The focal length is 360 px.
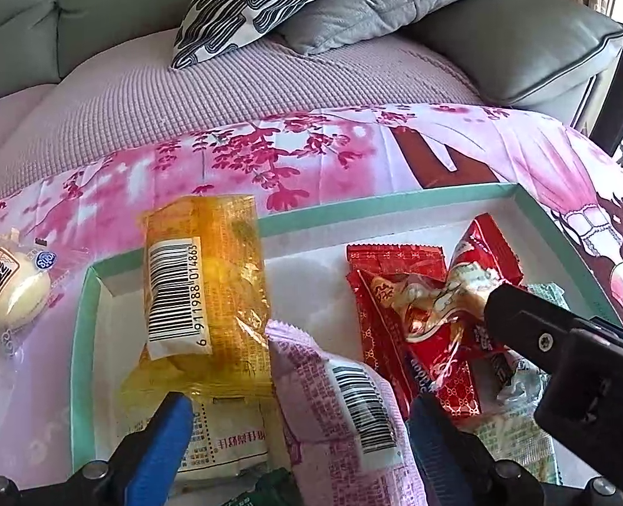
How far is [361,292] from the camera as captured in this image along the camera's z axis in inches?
7.71

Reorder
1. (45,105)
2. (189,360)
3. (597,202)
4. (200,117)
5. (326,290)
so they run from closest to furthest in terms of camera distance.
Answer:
(189,360) → (326,290) → (597,202) → (200,117) → (45,105)

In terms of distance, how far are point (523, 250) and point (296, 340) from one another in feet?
0.623

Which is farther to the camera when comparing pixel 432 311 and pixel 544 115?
pixel 544 115

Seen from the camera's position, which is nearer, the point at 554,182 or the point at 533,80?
the point at 554,182

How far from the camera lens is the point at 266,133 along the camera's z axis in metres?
0.311

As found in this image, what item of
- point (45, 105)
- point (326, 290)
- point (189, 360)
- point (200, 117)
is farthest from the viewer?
point (45, 105)

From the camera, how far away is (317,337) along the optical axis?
185 mm

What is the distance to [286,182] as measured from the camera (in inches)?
10.61

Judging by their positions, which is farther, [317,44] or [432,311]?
[317,44]

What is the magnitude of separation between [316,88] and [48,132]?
352mm

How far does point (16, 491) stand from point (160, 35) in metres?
0.821

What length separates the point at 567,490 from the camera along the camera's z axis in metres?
0.057

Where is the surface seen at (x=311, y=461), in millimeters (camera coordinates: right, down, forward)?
(0, 69, 106)

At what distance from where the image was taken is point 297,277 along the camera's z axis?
21.1 cm

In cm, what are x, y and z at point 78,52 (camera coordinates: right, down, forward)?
(-55.7, -52.5, 66.0)

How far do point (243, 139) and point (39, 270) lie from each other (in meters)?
0.197

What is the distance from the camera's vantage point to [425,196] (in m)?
0.223

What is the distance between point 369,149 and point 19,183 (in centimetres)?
39.2

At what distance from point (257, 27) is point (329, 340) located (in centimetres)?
42.4

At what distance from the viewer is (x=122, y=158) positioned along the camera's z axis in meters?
0.304

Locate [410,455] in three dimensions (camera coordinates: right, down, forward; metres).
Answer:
(0.034, 0.067, 0.105)

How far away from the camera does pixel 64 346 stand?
0.181m
